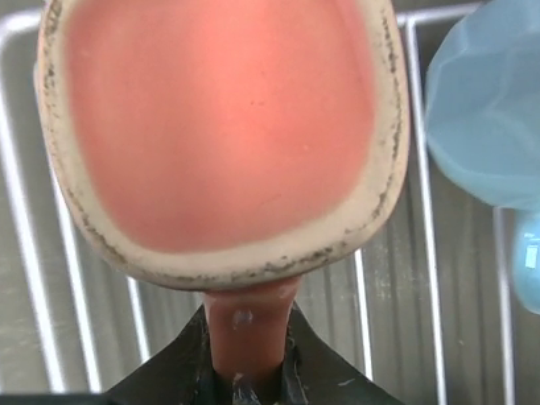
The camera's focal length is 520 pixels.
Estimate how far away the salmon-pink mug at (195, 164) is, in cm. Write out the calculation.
Physical size ~ 4.2 cm
Edges: (60, 184), (409, 134)
Apparent size = sqrt((409 - 60)**2 + (184 - 134)**2) = 353 px
Distance from the camera = focal length * physical size / apparent size = 520 * 4.2 / 353 = 6.2 cm
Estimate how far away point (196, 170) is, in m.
0.059
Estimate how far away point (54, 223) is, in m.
0.215
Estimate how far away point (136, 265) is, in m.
0.064
